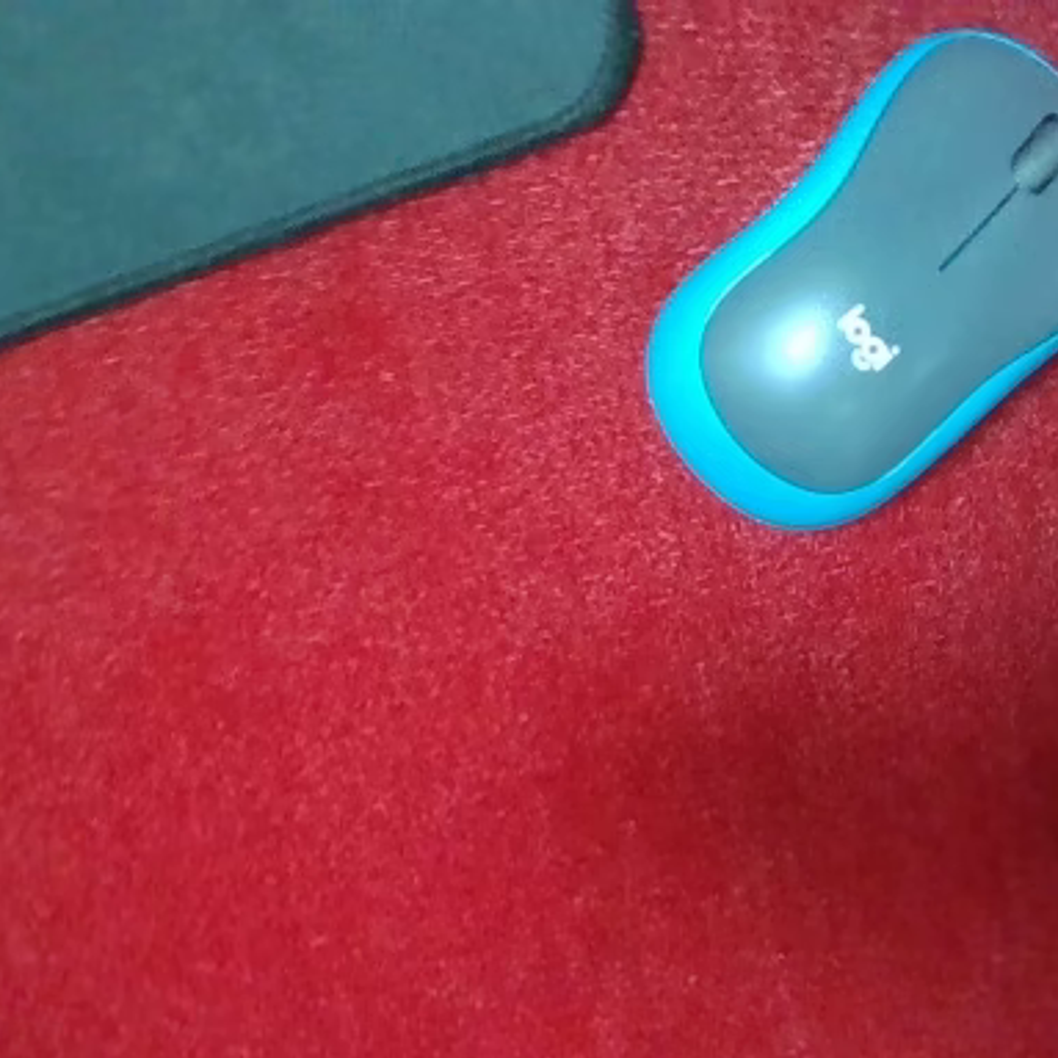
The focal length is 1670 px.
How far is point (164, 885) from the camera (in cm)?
31.6
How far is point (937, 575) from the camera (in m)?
0.325
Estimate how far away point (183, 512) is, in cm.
30.7
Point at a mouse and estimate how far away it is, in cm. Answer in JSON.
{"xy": [957, 233], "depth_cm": 27.9}
